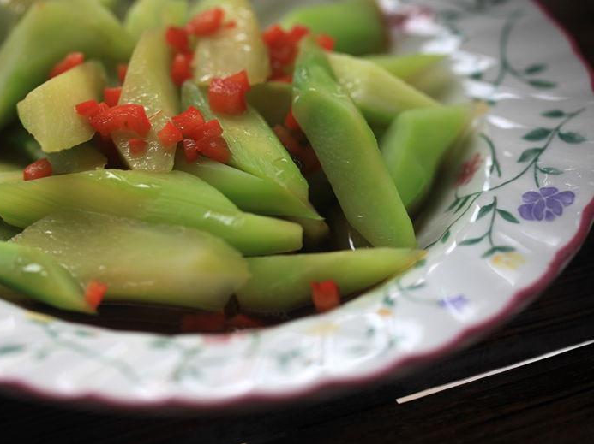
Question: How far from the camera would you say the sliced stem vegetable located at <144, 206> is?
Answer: 0.24 metres.

